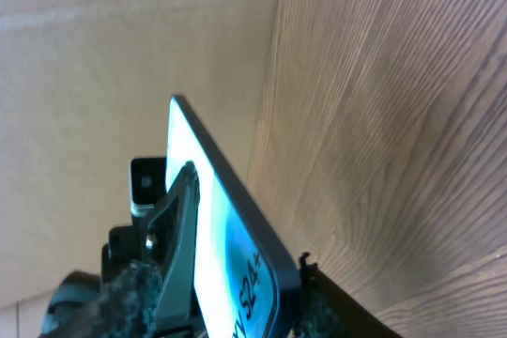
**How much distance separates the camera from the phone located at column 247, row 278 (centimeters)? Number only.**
9.7

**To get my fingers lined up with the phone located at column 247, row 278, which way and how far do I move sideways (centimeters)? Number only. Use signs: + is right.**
+0.6

